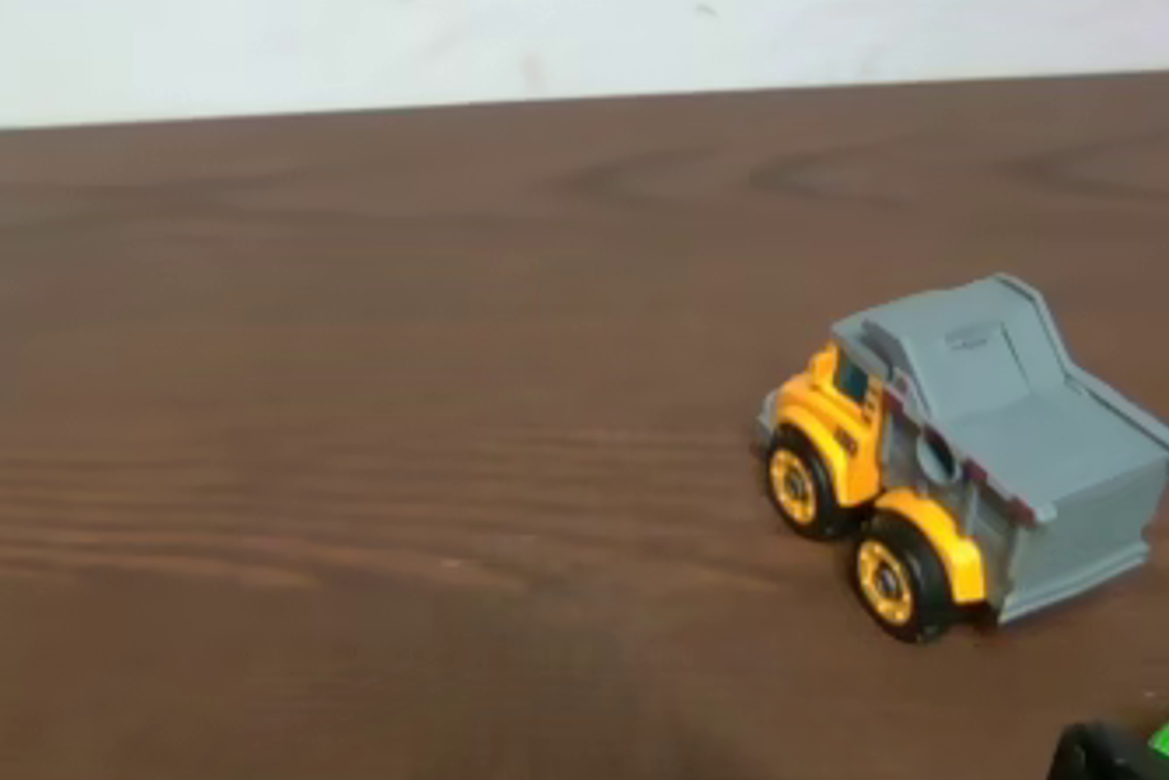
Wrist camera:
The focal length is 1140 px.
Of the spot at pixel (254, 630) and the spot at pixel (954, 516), the spot at pixel (254, 630) is lower.
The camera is 24.2 cm above the table.
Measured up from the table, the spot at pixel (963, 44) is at 2.0 cm.
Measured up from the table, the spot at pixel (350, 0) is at 6.0 cm.
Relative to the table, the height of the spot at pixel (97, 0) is 6.9 cm.
